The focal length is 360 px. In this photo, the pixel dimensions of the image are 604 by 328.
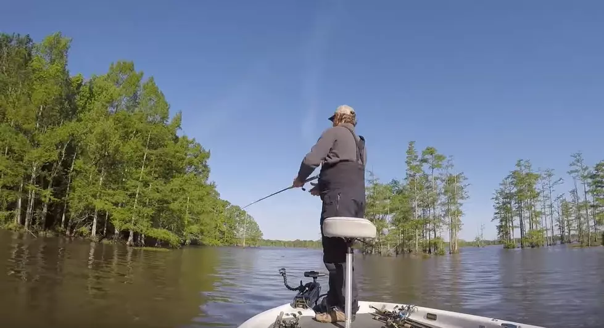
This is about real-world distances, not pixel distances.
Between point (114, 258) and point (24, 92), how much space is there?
1921 centimetres

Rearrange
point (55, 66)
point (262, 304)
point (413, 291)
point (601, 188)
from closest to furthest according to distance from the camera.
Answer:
point (262, 304) → point (413, 291) → point (55, 66) → point (601, 188)

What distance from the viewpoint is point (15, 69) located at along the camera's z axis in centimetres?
2922

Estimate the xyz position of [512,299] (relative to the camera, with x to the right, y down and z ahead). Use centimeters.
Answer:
(471, 303, 802)

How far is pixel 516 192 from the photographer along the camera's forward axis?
61844 millimetres

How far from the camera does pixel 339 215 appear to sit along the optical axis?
3.15 metres

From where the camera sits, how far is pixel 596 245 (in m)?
54.0

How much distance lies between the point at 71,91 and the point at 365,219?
35.1 metres

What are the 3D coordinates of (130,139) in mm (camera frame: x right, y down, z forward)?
(-13487, -1916, 28156)

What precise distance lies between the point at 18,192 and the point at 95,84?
13850 mm

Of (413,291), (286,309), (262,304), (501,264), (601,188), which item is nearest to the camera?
(286,309)

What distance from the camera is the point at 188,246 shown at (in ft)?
140

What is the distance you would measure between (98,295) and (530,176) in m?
66.3

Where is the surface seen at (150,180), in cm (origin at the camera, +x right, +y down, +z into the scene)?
(-1178, 132, 2778)

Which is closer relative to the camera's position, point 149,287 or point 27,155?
point 149,287

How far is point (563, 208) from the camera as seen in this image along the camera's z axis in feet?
213

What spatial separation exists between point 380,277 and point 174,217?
22381 mm

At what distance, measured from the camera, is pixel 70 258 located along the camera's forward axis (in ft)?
40.5

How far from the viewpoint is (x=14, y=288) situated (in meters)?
6.17

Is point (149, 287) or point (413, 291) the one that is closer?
point (149, 287)

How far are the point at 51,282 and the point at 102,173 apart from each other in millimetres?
22980

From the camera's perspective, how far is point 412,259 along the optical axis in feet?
117

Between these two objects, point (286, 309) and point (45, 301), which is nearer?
point (286, 309)
